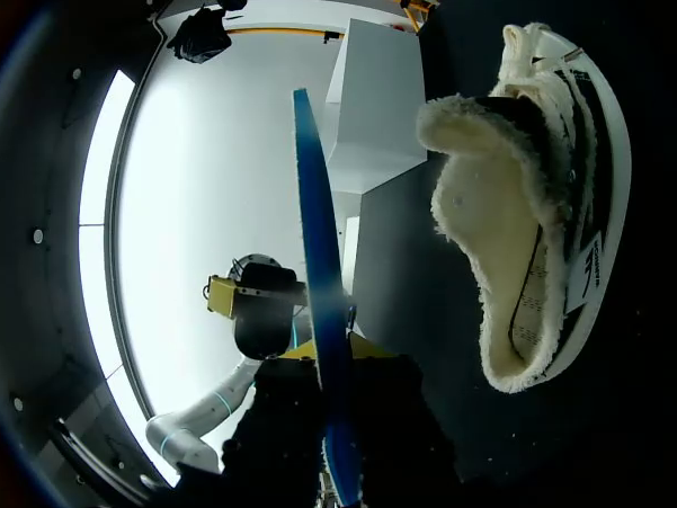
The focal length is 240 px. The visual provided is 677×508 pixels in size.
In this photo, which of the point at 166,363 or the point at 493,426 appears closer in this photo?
the point at 493,426

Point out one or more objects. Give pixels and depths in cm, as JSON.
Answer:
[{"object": "blue underside", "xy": [317, 264], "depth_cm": 7.5}]

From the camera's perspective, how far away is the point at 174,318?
136.2cm

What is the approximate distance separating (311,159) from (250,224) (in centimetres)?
145.0

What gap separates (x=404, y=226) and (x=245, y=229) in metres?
1.238

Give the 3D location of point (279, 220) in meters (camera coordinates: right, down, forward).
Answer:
(-0.367, -0.211, 1.446)

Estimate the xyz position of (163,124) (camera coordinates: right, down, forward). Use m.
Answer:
(-1.315, -0.963, 1.217)

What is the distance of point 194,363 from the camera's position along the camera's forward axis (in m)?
1.396

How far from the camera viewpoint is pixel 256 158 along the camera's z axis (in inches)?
54.09

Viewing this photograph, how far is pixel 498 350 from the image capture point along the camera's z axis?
5.07 inches

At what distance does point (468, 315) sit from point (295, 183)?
1.384 m

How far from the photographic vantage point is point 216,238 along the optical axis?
1.383m

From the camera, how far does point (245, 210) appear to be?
140.1 cm

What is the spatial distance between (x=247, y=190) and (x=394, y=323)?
4.268ft

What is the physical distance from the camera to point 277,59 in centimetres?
128.5

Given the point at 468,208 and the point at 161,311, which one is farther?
the point at 161,311

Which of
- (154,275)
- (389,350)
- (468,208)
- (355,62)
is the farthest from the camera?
(154,275)

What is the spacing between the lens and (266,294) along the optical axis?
235mm
